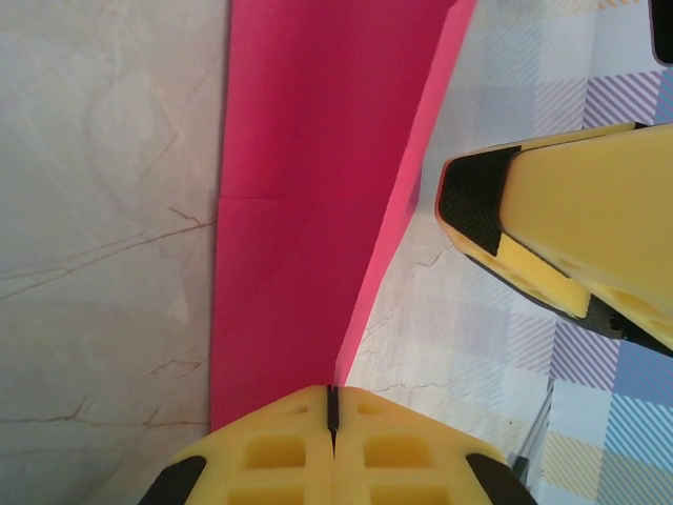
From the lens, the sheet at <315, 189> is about 3 in away.
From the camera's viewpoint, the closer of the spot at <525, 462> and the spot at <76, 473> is the spot at <76, 473>.
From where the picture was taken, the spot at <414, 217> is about 6 in away.
